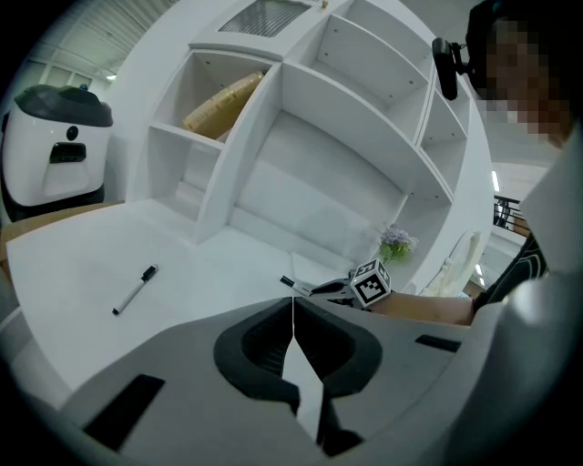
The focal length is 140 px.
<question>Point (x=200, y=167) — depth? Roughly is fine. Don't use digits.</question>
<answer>nineteen inches</answer>
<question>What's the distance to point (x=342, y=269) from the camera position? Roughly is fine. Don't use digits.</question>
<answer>twenty-five inches</answer>
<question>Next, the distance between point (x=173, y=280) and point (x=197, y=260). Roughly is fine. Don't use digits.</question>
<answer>three inches</answer>
